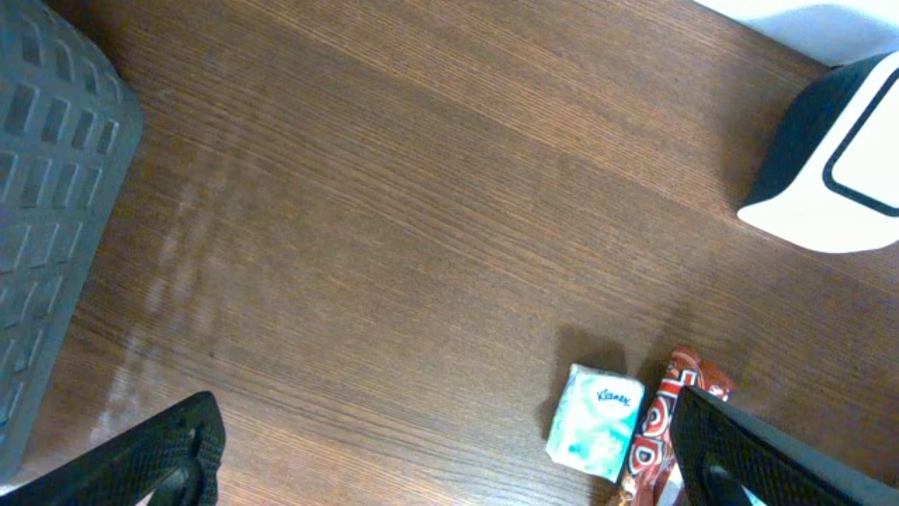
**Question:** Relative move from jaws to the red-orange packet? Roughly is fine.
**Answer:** Estimate: 6 inches right, 9 inches down and 6 inches forward.

